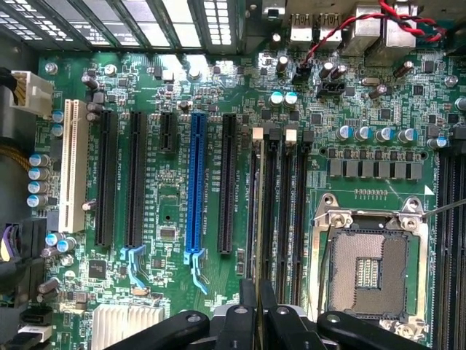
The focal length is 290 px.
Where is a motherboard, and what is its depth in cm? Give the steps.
Location: (193, 174)
Edges: (28, 199), (437, 195)
Apparent size = √((437 − 28)² + (199 − 195)²) = 409 px
True size ≈ 27.3 cm
Depth = focal length × true size / apparent size = 290 × 27.3 / 409 = 19.4 cm
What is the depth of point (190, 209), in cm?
18.7
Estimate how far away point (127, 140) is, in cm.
19.6
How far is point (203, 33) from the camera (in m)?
0.169
